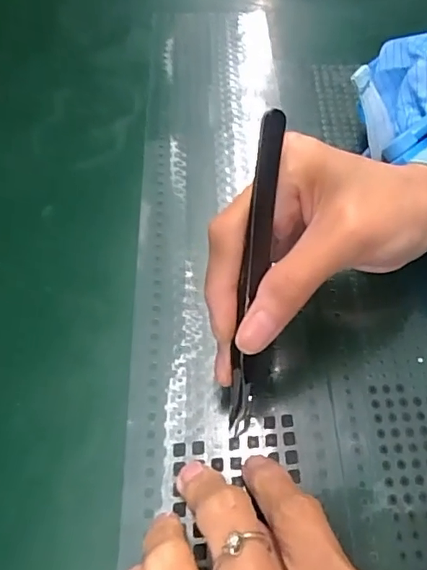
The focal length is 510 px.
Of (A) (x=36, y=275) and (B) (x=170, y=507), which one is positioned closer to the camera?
(B) (x=170, y=507)

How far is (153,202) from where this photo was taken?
0.271 metres

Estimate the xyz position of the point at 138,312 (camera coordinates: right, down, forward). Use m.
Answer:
(-0.032, 0.012, 0.236)

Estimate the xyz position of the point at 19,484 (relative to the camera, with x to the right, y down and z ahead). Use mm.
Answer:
(-70, 73, 204)

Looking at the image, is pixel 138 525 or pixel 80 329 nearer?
pixel 138 525

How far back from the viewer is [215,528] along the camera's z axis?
14.5 centimetres

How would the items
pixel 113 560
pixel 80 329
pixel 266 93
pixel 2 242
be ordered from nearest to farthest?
pixel 113 560 < pixel 80 329 < pixel 2 242 < pixel 266 93

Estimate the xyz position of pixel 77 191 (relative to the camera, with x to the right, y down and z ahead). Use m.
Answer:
(-0.069, -0.049, 0.278)

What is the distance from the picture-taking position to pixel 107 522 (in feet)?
0.635

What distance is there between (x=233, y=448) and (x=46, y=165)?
18.4 cm

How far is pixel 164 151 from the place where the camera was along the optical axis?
0.943 feet

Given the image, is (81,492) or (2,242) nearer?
(81,492)

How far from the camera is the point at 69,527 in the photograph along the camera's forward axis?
0.195 metres

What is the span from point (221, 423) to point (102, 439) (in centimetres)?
4.6

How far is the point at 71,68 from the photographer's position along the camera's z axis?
33.2 centimetres

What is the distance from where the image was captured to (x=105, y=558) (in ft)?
0.612

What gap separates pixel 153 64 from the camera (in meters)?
0.328

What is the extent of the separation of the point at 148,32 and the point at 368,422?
289mm

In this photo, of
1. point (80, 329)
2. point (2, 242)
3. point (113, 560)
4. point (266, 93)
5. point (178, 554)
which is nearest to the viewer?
point (178, 554)

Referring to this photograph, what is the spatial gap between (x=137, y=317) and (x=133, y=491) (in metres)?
0.072

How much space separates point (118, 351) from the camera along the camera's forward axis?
8.93 inches

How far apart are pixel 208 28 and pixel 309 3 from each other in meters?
0.085

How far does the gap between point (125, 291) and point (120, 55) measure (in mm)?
179
